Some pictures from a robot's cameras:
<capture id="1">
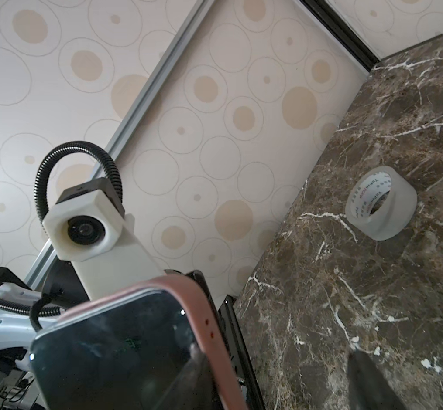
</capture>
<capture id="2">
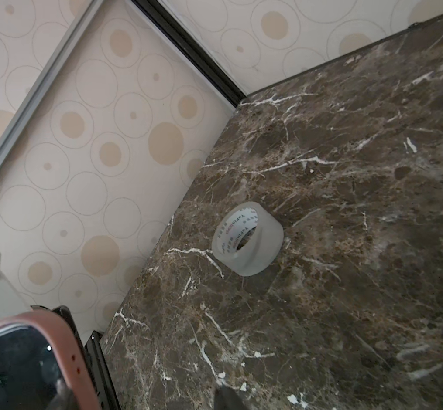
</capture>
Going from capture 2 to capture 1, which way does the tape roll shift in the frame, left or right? right
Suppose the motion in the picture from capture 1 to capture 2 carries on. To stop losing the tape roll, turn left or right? left
